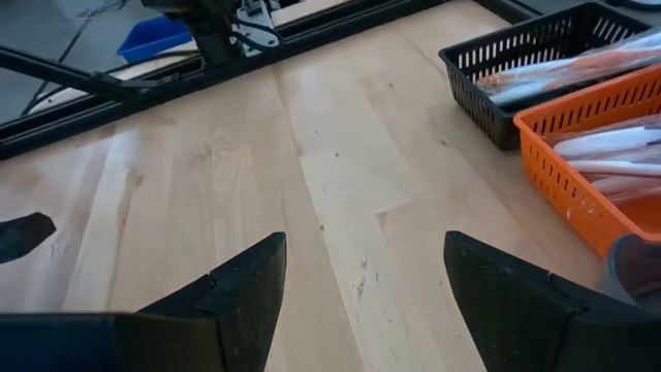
- Point the gripper at the black basket at (552,37): going by the camera picture, up or down?
a) down
b) up
- b
- Point the gripper at the orange basket at (621,99): going by the camera picture, up or down?
a) up
b) down
- a
- Where is the black basket at (552,37) left-right relative to the gripper fingers, and how far?
a) 20 centimeters right
b) 20 centimeters left
- a
